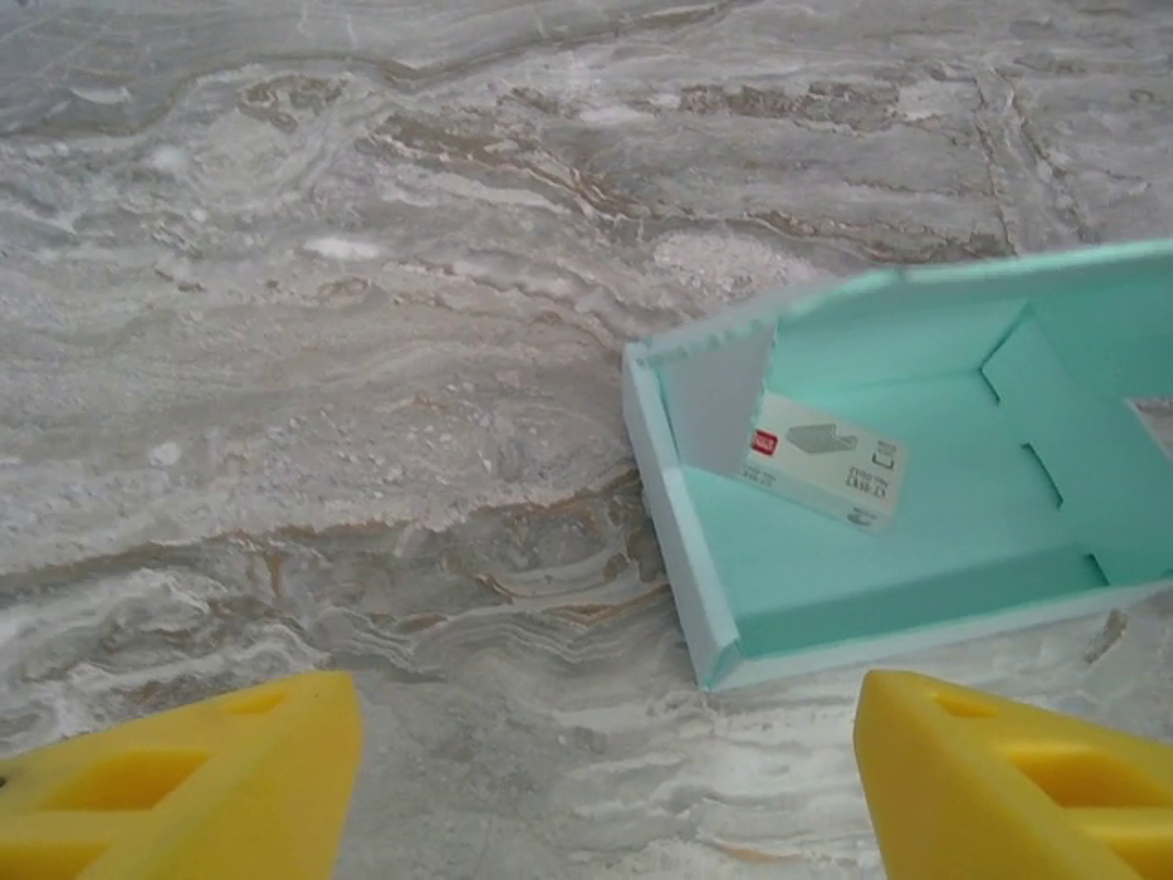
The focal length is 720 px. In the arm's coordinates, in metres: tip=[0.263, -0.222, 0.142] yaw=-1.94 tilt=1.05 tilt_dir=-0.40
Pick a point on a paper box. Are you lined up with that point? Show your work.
Paper box: pixel (862, 550)
Going straight down, the gripper lands at: (582, 828)
Offset right in the picture ~ 0.093 m
Offset up in the picture ~ 0.084 m
Picture right, in the arm's axes = (cos(yaw), sin(yaw)) = (cos(-1.94), sin(-1.94)) = (-0.361, -0.933)
Picture up, in the arm's axes = (-sin(yaw), cos(yaw)) = (0.933, -0.361)
Move = offset right * picture right + offset up * picture up = 0.093 * (-0.361, -0.933) + 0.084 * (0.933, -0.361) = (0.045, -0.117) m
Target = tip + move = (0.263, -0.222) + (0.045, -0.117) = (0.308, -0.339) m
Distance to move = sqrt(0.045**2 + (-0.117)**2) = 0.125 m
Lined up (within 0.02 m)? 0.125 >= 0.02, so no
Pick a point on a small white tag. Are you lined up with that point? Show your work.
Small white tag: pixel (825, 459)
Going straight down, the gripper lands at: (582, 828)
Offset right in the picture ~ 0.080 m
Offset up in the picture ~ 0.110 m
Picture right, in the arm's axes = (cos(yaw), sin(yaw)) = (cos(-1.94), sin(-1.94)) = (-0.361, -0.933)
Picture up, in the arm's axes = (-sin(yaw), cos(yaw)) = (0.933, -0.361)
Move = offset right * picture right + offset up * picture up = 0.080 * (-0.361, -0.933) + 0.110 * (0.933, -0.361) = (0.074, -0.114) m
Target = tip + move = (0.263, -0.222) + (0.074, -0.114) = (0.337, -0.336) m
Distance to move = sqrt(0.074**2 + (-0.114)**2) = 0.136 m
Lined up (within 0.02 m)? 0.136 >= 0.02, so no
